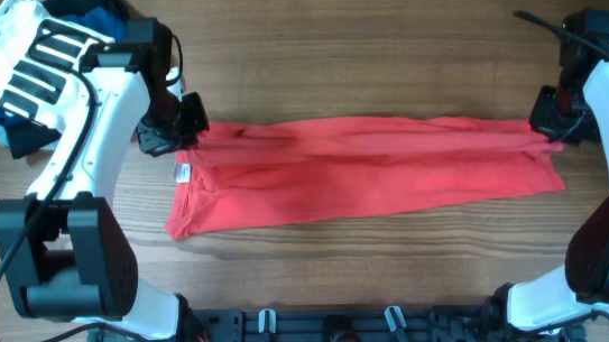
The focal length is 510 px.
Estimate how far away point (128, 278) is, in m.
0.476
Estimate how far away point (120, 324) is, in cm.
54.5
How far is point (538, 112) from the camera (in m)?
0.758
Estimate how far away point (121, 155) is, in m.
0.522
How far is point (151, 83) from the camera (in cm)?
60.1
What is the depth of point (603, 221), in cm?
45.7
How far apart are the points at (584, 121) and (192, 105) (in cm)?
55.3
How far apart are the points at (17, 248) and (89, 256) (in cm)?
5.9
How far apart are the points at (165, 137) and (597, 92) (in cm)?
55.1
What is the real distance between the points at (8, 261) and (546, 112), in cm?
69.5
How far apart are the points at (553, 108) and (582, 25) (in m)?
0.120
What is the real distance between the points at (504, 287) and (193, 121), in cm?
49.7
